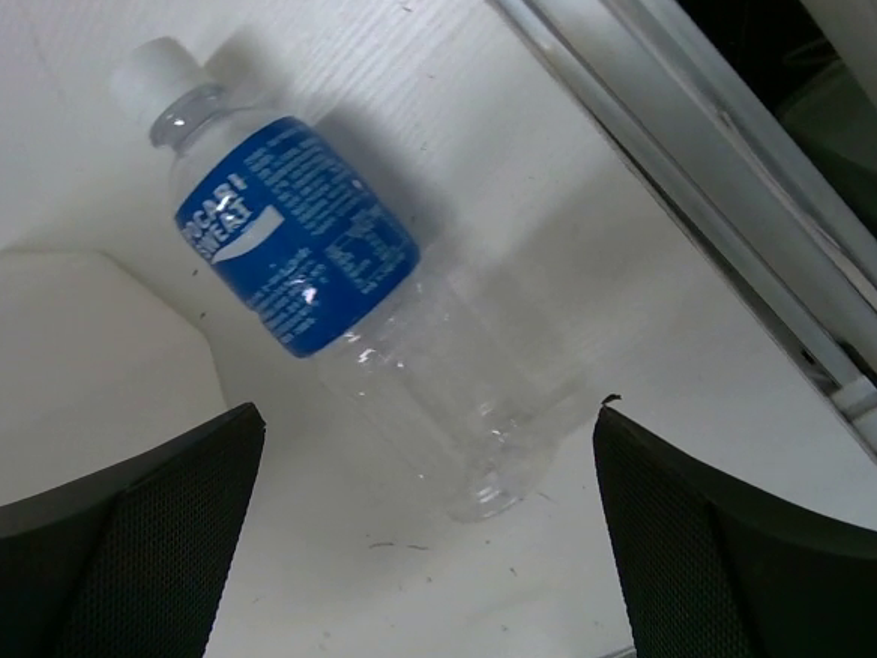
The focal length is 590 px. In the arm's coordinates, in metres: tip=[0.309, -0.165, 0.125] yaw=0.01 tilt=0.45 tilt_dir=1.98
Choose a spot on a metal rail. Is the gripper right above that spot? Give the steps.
Metal rail: at (721, 172)
Spot straight below the gripper: (485, 265)
Gap right in the image: about 0.087 m
Gap up in the image: about 0.041 m
Image right, in the arm's axes = (cos(yaw), sin(yaw)) = (cos(0.01), sin(0.01)) = (1.000, 0.010)
Image up, in the arm's axes = (-sin(yaw), cos(yaw)) = (-0.010, 1.000)
Move = gap right * image right + gap up * image up = 0.087 * (1.000, 0.010) + 0.041 * (-0.010, 1.000) = (0.087, 0.042) m
Target = tip + move = (0.309, -0.165) + (0.087, 0.042) = (0.396, -0.123) m
Length of the move = sqrt(0.087^2 + 0.042^2) = 0.097 m
Lined up (within 0.02 m)? 0.097 >= 0.02, so no
